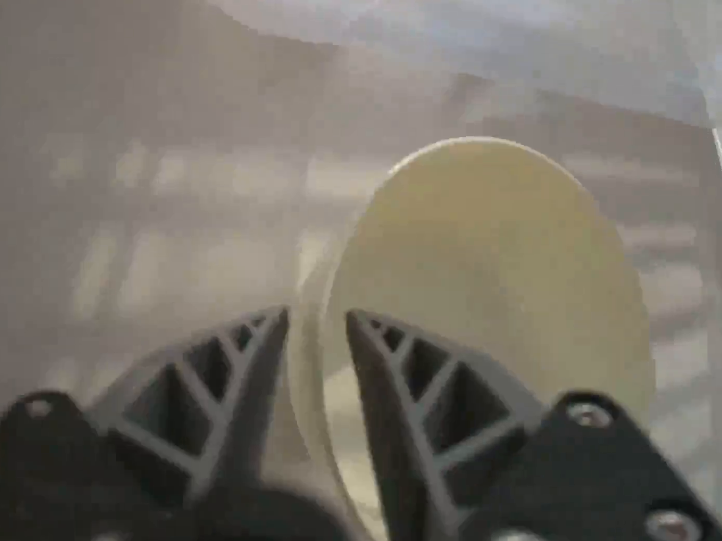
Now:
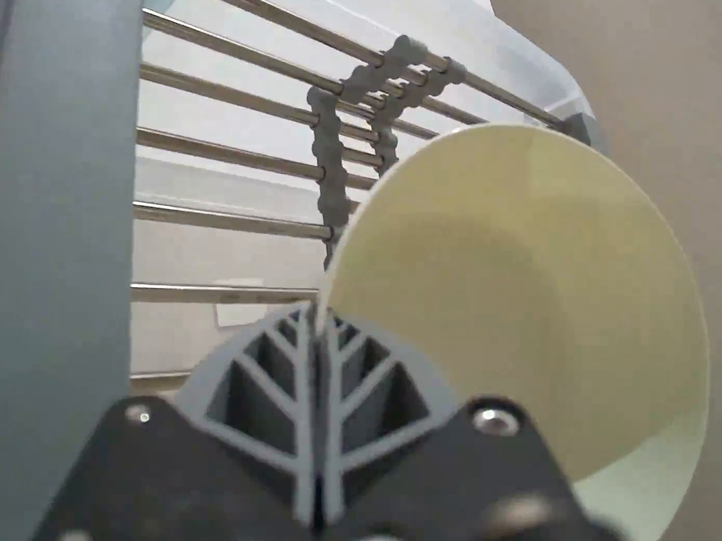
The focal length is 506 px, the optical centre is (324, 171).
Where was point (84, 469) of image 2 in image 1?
on the gripper
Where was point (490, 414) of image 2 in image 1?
on the gripper
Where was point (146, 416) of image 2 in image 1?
on the gripper
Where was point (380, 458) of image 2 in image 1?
on the gripper
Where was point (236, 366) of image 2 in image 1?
on the gripper
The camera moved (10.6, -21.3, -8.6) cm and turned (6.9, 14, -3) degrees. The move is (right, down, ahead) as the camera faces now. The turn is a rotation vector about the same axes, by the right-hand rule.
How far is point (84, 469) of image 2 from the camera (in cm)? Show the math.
Match in image 1: it moves with the camera, so can't triangulate
Depth by eye ≈ 6.3 cm
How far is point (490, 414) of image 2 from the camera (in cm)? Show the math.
Match in image 1: it moves with the camera, so can't triangulate
Depth by eye ≈ 7.5 cm
